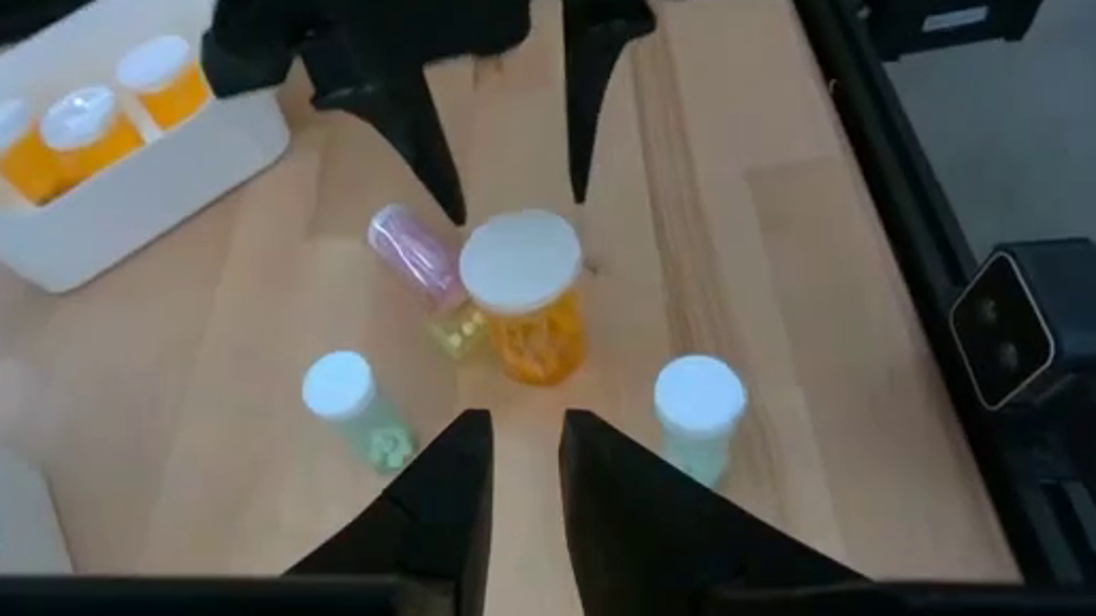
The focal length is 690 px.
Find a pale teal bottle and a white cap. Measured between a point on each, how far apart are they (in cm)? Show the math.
Pale teal bottle: at (342, 397), depth: about 24.7 cm
White cap: at (523, 252), depth: about 25.8 cm
Offset across the image: about 8.4 cm
Depth offset = 25.8 - 24.7 = 1.1 cm
Distance = sqrt(offset across the image^2 + depth offset^2) = sqrt(8.4^2 + 1.1^2) = 8.5 cm
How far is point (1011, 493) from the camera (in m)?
0.23
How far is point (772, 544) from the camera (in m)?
0.07
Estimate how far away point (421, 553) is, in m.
0.06
